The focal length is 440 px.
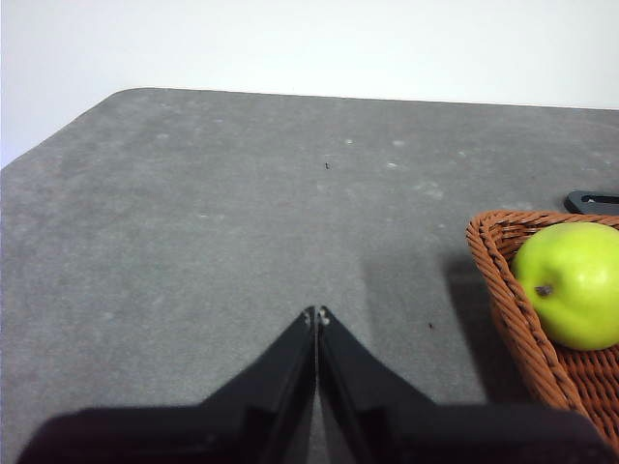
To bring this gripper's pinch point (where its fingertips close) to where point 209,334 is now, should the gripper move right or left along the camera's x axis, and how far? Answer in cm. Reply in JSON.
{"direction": "left", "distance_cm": 6.9}

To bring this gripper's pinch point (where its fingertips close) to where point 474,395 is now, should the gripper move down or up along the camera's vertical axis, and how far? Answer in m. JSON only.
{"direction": "down", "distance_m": 0.067}

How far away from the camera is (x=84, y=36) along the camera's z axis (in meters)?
0.683

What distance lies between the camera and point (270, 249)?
0.365 metres

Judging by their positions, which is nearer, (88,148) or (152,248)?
(152,248)

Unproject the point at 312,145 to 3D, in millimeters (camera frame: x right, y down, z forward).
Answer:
(-5, -111, 559)

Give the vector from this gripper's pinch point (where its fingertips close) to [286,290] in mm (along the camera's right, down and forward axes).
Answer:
(-22, 16, 191)

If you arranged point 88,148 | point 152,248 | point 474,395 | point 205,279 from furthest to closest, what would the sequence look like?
point 88,148, point 152,248, point 205,279, point 474,395

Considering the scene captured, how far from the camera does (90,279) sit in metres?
0.325

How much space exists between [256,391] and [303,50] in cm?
69.1

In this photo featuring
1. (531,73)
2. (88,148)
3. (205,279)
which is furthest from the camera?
(531,73)

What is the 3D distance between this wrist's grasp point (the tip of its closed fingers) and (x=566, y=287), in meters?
0.165

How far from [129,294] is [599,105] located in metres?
0.789

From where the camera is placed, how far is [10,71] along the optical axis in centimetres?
70.8

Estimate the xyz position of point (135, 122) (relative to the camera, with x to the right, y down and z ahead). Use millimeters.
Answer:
(-246, -150, 599)

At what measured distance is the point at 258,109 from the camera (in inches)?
26.34

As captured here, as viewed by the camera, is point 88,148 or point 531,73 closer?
point 88,148

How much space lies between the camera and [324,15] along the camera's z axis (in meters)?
0.670

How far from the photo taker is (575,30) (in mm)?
677

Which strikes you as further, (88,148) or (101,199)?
(88,148)

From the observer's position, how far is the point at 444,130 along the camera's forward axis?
0.625m

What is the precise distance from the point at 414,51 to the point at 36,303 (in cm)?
62.2

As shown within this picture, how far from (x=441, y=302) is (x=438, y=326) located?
26 millimetres

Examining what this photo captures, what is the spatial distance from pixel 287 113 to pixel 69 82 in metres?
0.372

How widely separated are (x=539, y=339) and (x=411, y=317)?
109 mm

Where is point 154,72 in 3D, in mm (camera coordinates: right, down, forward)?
(-263, -260, 714)

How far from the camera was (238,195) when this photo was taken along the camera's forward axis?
0.440 meters
